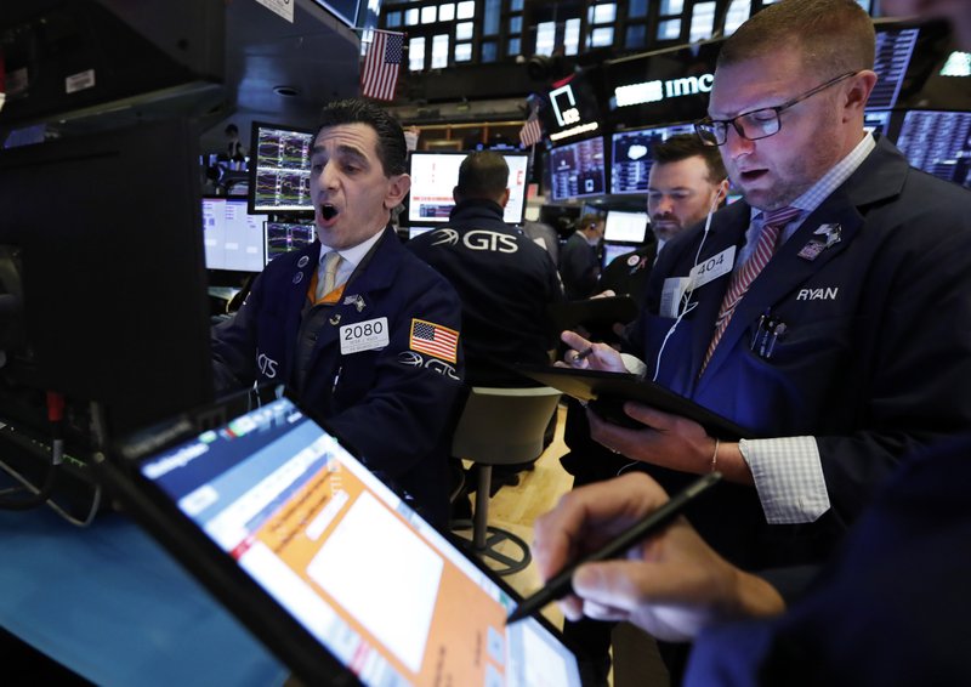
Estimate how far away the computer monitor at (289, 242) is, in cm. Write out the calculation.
Opposite edges: (263, 239), (314, 239)
Real size ≈ 26.1 cm
Size in pixels = 314 - 263 = 51 px
Focal length ≈ 530 px
Depth = focal length · real size / size in pixels = 530 · 26.1 / 51 = 271.2 cm
